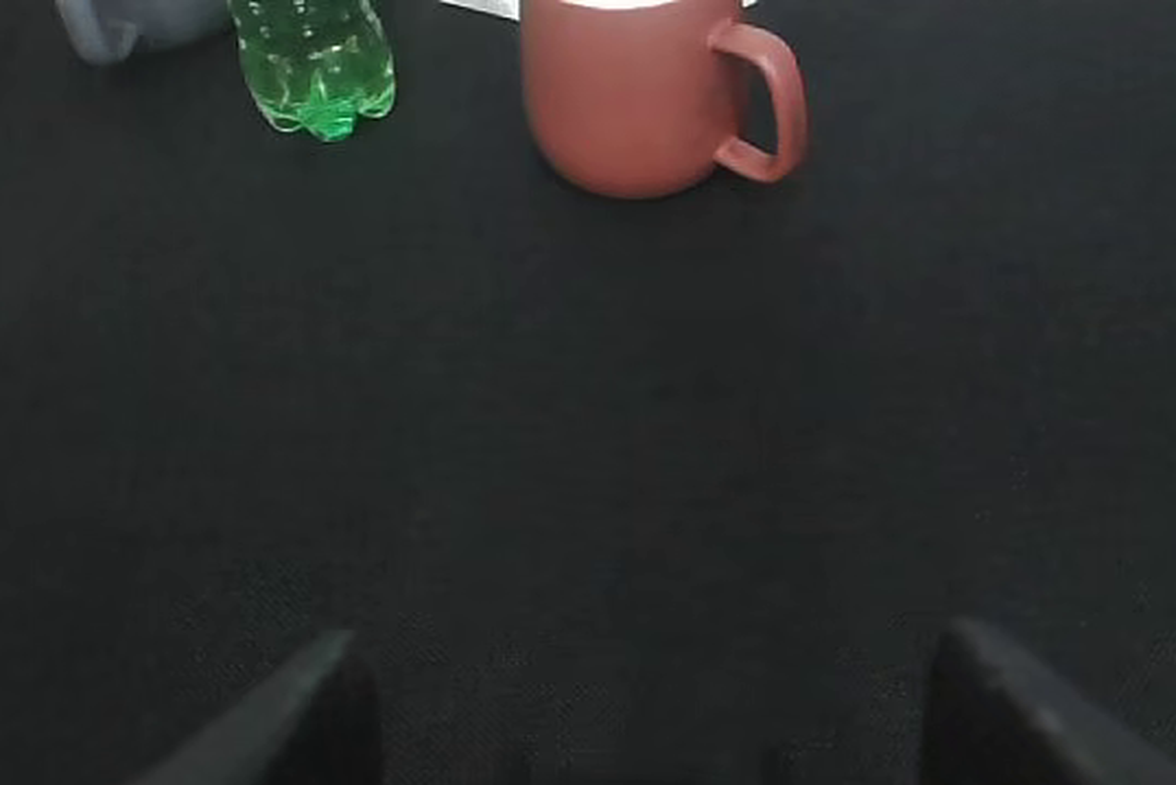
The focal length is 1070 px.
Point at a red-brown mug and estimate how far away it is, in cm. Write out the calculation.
Position in the image: (641, 97)
Endpoints: (523, 99), (805, 99)
Span in pixels = 805 - 523 = 282 px
Real span ≈ 9.1 cm
Depth = focal length * real span / span in pixels = 1070 * 9.1 / 282 = 34.5 cm
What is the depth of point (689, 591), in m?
0.267
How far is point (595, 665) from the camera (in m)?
0.256
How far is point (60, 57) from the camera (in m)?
0.410
